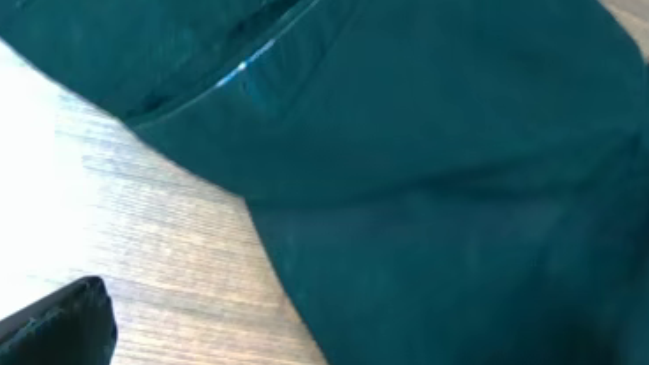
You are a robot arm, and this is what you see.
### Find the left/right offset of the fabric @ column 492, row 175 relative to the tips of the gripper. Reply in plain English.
Something like 1.8 in to the right.

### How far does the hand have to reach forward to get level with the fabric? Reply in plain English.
5.9 in along the approach axis.

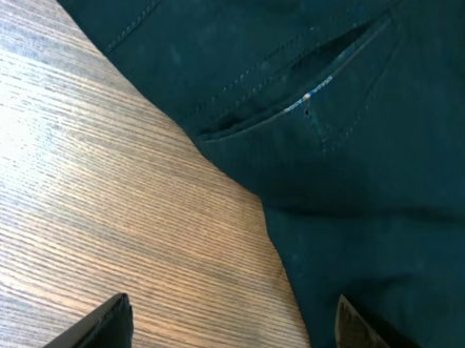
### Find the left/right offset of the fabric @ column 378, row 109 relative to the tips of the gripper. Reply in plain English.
Something like 2.6 in to the right.

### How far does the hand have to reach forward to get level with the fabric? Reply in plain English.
3.5 in along the approach axis.

